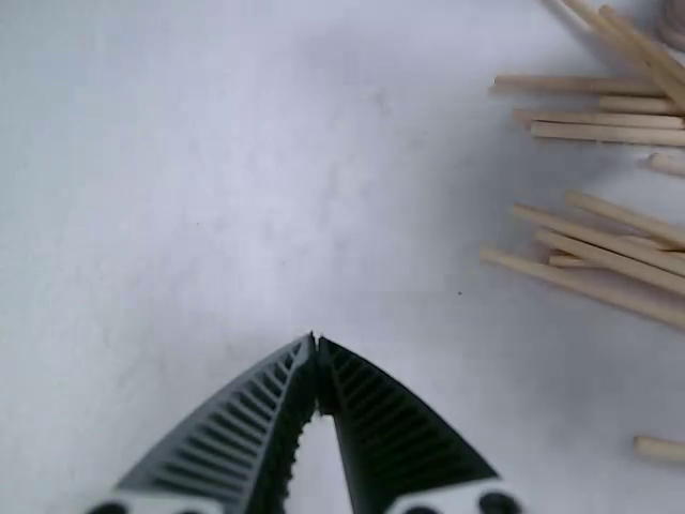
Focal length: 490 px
* **distance camera to the spot at x=52, y=381:** 7.8 inches
* **direct distance the spot at x=52, y=381–the spot at x=303, y=260:** 4.4 inches
* **farther target (the spot at x=457, y=362, the spot at x=16, y=357):** The spot at x=16, y=357
* **distance from camera to the spot at x=542, y=259:** 6.6 inches
